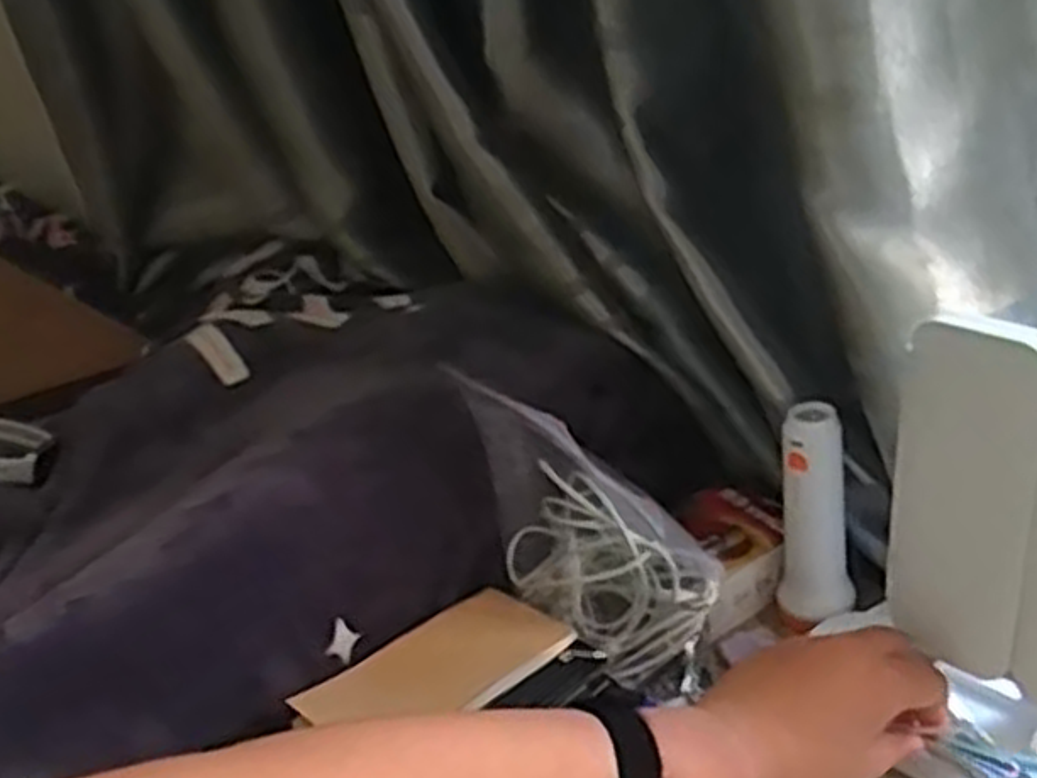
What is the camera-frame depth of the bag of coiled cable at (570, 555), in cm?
63.0
